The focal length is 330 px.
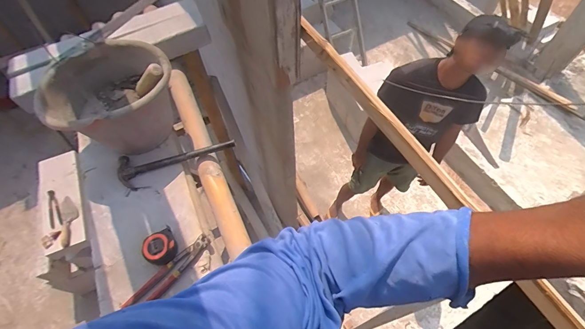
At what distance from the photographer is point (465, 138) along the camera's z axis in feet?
7.89

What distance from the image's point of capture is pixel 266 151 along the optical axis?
155.1cm

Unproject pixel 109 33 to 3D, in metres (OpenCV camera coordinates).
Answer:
(-0.619, -0.444, 1.106)

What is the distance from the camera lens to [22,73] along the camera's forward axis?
1.05 m

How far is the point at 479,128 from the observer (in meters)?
2.49

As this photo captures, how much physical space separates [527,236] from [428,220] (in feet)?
0.20

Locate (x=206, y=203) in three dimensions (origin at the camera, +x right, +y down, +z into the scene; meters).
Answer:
(-0.218, 0.099, 0.827)

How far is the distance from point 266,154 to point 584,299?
2.18 m

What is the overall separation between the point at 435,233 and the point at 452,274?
0.03 m

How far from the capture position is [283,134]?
136.4 centimetres

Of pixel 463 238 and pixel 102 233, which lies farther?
pixel 102 233

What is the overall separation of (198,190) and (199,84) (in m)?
0.63

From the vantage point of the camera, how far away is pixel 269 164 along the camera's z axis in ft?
5.22

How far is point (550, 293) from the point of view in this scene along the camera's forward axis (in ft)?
1.79

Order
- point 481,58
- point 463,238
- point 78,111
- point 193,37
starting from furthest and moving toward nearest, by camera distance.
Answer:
point 481,58
point 193,37
point 78,111
point 463,238

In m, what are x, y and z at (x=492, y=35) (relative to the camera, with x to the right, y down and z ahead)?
(0.681, -0.439, 1.111)

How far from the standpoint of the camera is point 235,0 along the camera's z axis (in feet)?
3.13

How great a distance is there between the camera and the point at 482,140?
2396mm

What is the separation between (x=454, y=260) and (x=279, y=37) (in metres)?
0.79

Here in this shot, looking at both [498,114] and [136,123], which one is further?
[498,114]

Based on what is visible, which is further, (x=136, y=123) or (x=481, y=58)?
(x=481, y=58)

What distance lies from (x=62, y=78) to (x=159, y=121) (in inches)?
11.06

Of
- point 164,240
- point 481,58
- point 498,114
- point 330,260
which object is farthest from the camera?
point 498,114
